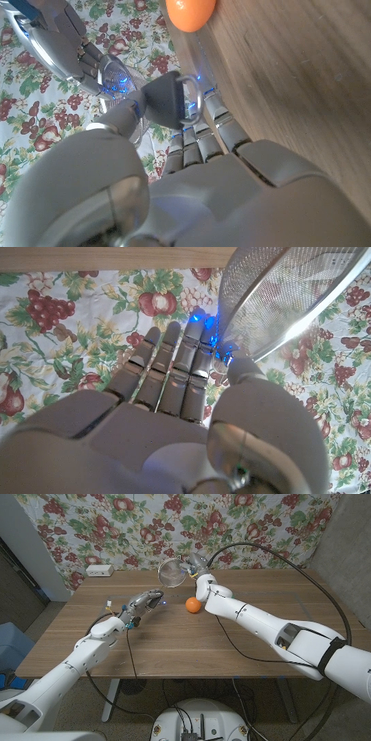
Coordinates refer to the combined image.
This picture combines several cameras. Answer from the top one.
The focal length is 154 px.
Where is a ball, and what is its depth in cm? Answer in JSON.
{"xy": [189, 12], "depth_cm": 20.8}
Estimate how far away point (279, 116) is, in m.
0.17
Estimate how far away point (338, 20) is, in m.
0.10
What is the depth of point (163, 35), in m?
0.69
